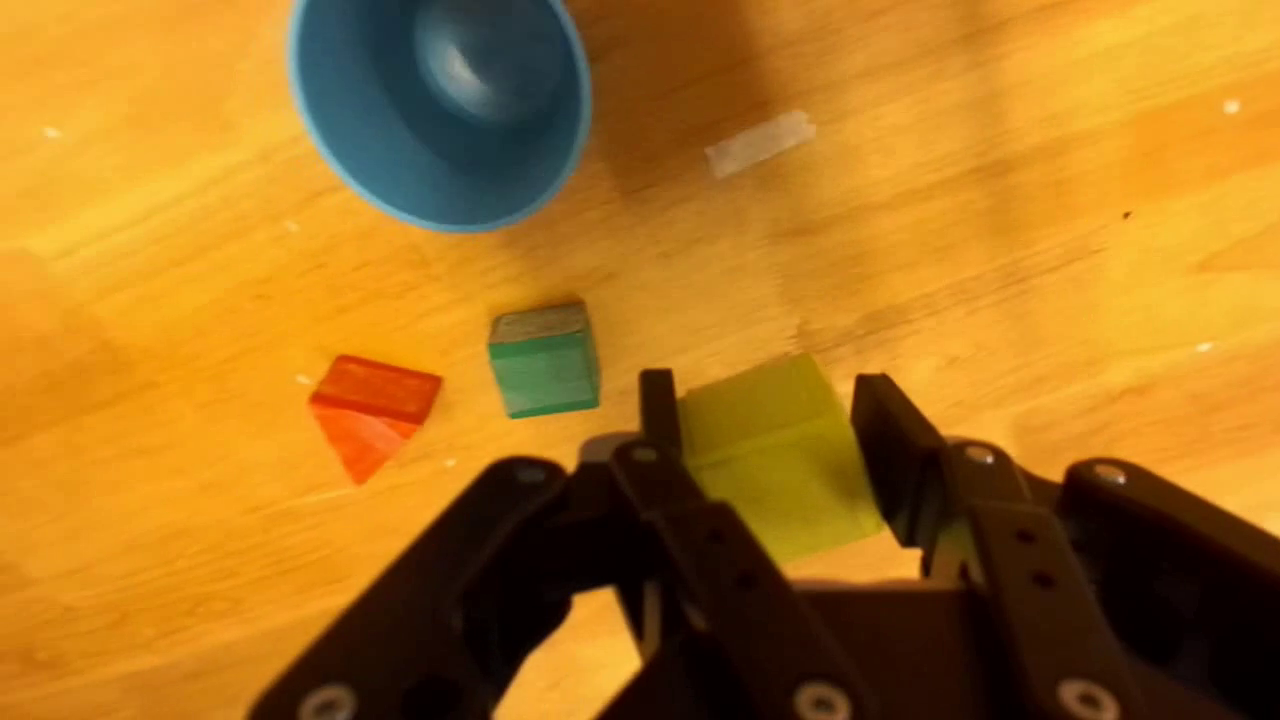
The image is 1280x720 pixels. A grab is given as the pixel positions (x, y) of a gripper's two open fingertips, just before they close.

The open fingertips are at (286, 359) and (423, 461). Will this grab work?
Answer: Yes

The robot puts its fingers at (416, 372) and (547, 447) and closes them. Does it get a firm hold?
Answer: No

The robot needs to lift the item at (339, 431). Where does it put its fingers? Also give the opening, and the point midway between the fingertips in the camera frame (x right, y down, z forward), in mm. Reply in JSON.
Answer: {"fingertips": [[297, 368], [427, 446]], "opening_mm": 66, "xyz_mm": [-126, 21, 332]}

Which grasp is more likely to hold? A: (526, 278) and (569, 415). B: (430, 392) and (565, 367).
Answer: A

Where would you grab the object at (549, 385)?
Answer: [[481, 361], [622, 338]]

